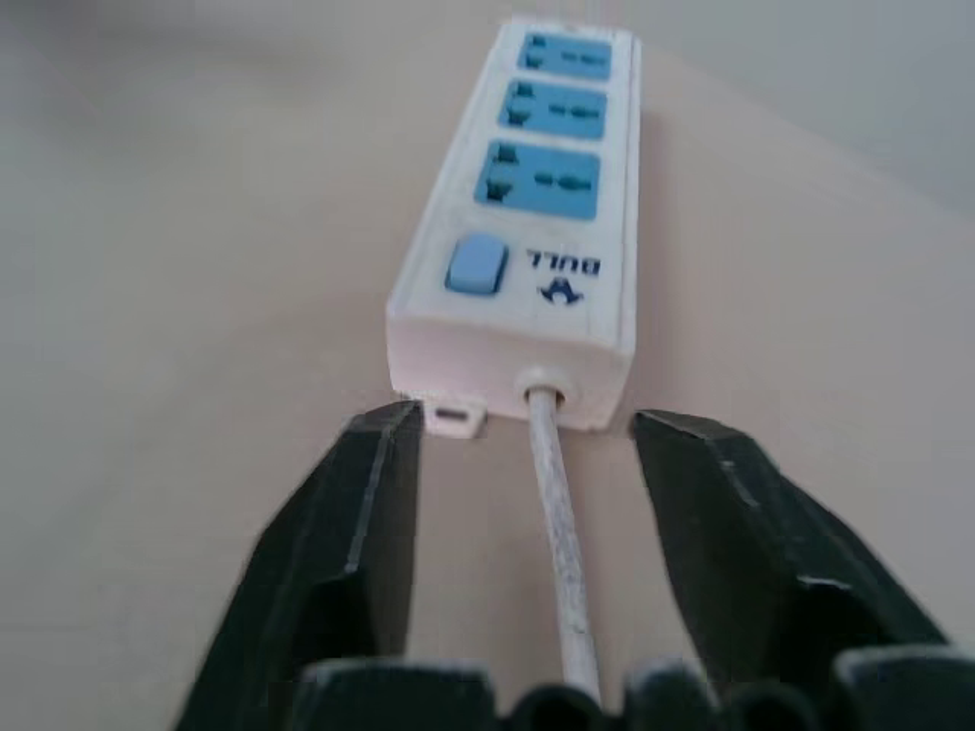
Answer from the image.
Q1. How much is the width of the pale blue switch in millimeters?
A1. 14 millimeters

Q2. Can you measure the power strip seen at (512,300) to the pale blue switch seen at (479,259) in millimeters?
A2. 14 millimeters

